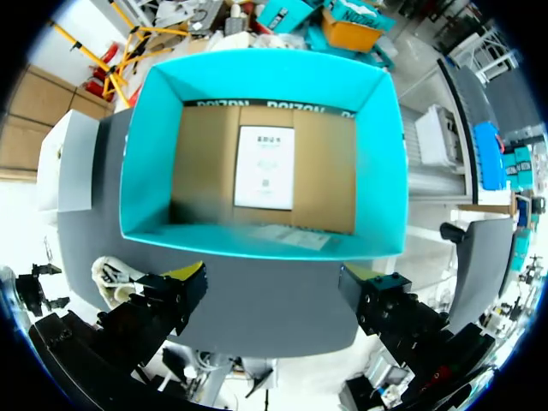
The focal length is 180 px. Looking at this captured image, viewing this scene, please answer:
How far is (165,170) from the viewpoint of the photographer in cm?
30.8

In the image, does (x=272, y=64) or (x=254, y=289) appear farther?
(x=254, y=289)

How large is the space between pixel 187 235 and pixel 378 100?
1.269 feet

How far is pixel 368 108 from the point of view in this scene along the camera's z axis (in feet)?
0.921

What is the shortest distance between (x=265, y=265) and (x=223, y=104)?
13.65 inches

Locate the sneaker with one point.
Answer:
(111,274)

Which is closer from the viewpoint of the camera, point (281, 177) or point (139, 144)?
point (139, 144)

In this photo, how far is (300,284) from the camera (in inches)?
13.78

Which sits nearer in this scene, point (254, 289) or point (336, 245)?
point (336, 245)

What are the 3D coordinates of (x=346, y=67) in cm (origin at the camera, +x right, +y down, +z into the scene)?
(11.3, -21.4, 21.1)

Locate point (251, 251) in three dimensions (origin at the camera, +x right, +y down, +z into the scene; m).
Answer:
(-0.027, 0.055, 0.202)

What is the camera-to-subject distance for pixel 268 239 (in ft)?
0.839

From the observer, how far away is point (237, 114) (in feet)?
1.122

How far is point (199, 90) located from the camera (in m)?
0.285

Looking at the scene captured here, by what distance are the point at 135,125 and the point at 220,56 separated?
16.8 cm

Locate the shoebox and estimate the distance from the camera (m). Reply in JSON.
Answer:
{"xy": [261, 244], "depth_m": 0.231}

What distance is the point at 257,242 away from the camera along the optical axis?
0.237 m

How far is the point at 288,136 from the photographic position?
1.129ft

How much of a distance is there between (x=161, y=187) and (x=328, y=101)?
362 millimetres
